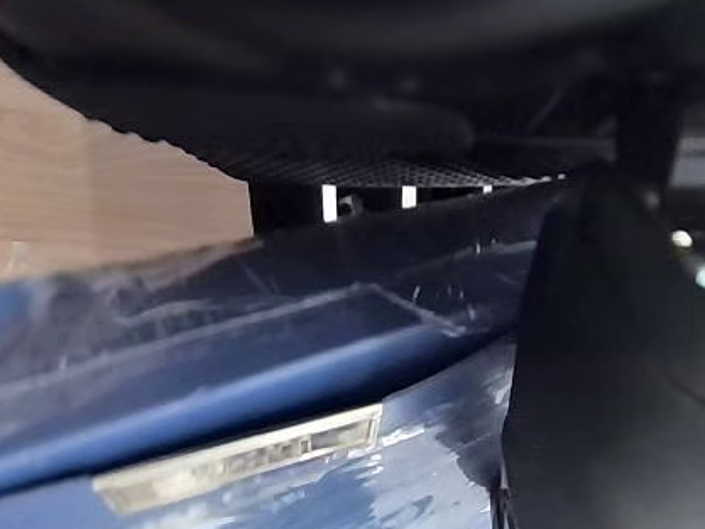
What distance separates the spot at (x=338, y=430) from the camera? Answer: 6.4 centimetres
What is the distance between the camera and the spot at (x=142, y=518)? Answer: 6.4 centimetres
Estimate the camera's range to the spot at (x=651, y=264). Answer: 3.9 centimetres
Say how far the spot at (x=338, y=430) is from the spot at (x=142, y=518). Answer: 2.6 centimetres
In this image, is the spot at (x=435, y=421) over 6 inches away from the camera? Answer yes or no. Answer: no
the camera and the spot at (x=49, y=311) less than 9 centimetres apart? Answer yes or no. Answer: yes
